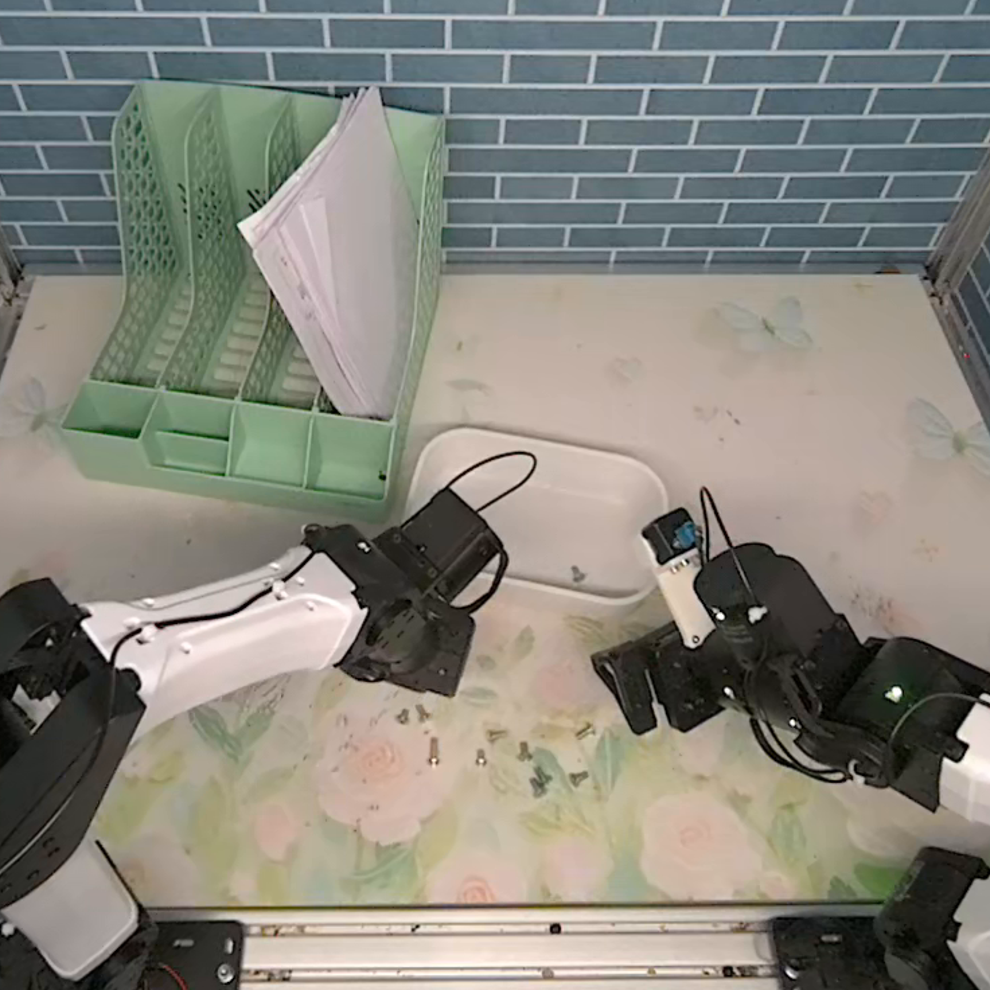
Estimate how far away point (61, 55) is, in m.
1.039
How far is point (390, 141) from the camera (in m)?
1.030
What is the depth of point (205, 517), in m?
1.002
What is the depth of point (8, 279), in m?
1.244
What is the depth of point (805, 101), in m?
1.083
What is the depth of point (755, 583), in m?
0.609
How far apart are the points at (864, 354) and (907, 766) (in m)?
0.695
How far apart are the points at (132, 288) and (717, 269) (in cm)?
72.9
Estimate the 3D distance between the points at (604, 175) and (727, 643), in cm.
66.0
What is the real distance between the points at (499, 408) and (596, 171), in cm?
30.4
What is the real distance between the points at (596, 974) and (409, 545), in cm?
37.8
